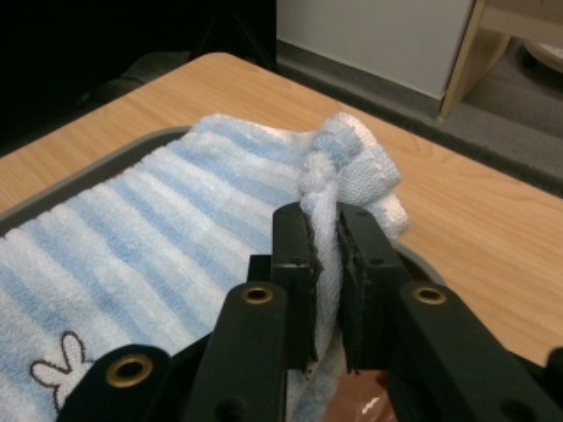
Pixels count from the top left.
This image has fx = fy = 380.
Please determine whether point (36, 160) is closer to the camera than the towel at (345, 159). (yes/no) no
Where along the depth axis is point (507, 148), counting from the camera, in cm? 121.0 centimeters
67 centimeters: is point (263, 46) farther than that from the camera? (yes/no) yes
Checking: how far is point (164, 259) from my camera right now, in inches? 5.9 inches
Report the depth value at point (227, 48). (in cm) 135.5 centimeters
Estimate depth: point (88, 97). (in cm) 139.9 centimeters
